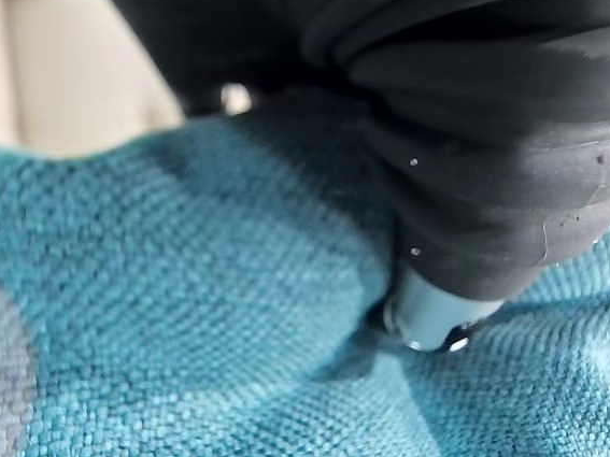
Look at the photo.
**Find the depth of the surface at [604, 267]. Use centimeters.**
Approx. 7.4 centimeters.

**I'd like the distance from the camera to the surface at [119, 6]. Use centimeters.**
Approx. 8.3 centimeters.

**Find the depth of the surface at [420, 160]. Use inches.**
Approx. 2.4 inches.

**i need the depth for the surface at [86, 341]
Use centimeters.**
Approx. 6.3 centimeters.

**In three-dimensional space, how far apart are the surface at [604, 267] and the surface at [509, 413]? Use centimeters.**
Approx. 4.1 centimeters.

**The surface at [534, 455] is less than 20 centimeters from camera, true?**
Yep.

